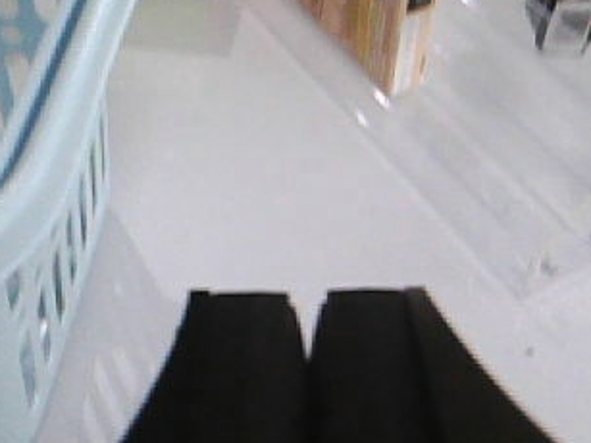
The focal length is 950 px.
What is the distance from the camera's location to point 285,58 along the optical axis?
554mm

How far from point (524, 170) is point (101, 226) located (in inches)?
8.76

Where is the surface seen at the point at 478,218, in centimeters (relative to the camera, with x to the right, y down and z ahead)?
(9.3, -0.2, 48.6)

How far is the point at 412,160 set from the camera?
50.8 centimetres

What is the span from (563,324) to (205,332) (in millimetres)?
372

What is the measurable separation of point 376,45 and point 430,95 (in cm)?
4.8

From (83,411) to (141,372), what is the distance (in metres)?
0.03

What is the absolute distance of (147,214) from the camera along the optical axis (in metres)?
0.48

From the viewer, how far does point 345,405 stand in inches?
3.75

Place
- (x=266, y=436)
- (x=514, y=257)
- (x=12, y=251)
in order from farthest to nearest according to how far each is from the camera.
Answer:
(x=514, y=257) > (x=12, y=251) > (x=266, y=436)

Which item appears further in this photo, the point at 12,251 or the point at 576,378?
the point at 576,378

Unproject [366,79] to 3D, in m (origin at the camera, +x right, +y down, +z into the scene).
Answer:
(0.041, -0.082, 0.544)

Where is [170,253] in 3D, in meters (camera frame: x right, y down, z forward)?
(-0.061, 0.015, 0.467)

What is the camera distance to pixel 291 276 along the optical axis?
0.46m

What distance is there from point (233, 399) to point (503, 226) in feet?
1.33

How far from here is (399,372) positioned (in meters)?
0.10

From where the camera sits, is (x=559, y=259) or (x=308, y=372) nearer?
(x=308, y=372)

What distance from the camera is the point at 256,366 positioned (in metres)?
0.10

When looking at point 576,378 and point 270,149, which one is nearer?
point 576,378

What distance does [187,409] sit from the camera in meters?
0.09

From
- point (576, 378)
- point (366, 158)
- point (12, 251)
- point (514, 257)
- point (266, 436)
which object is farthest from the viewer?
point (366, 158)

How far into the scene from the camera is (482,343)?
44.2 cm

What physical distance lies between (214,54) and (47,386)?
235 mm
